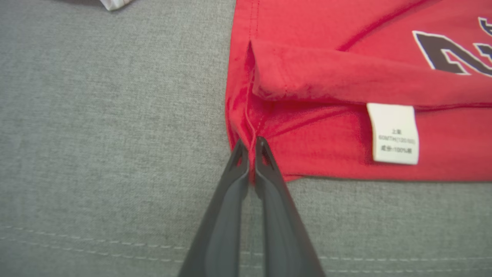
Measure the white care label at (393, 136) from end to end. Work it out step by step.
Physical size ≈ 3.1 cm
Opposite edges: (390, 104), (397, 163)
Size in the image = √((397 − 390)² + (163 − 104)²) = 59 px
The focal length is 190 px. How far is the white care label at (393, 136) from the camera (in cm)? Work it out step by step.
Distance = focal length × physical size ÷ size in the image = 190 × 3.1 ÷ 59 = 10.0 cm
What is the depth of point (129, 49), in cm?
11.8
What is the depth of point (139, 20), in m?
0.129
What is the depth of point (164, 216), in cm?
9.0
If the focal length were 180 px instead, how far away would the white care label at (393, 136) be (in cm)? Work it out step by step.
Distance = focal length × physical size ÷ size in the image = 180 × 3.1 ÷ 59 = 9.5 cm
